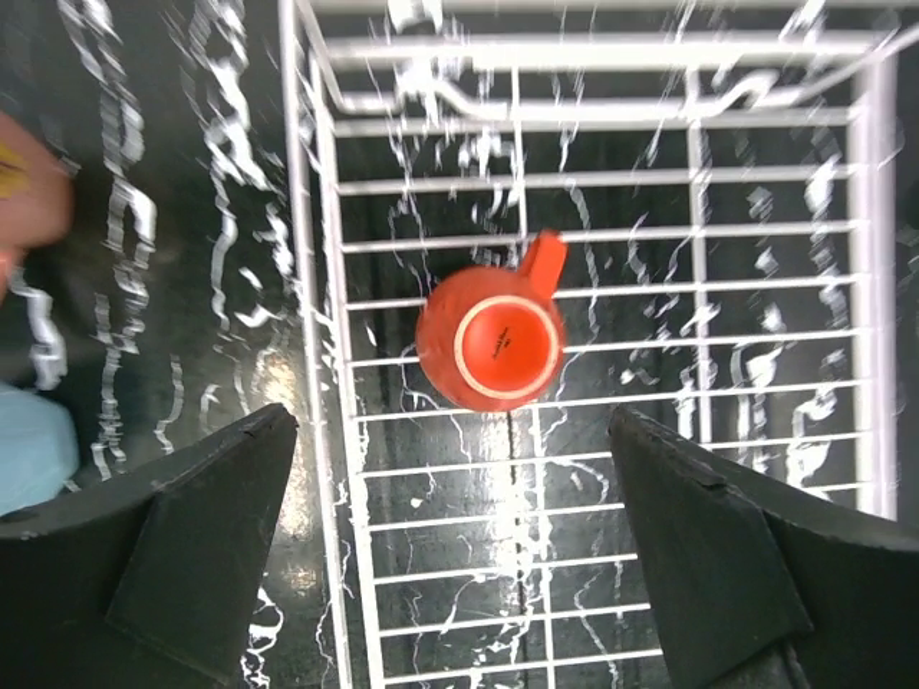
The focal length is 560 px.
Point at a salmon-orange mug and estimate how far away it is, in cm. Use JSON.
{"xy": [490, 333], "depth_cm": 20.5}
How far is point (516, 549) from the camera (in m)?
0.32
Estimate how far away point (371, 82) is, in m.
0.29
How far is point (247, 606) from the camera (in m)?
0.12
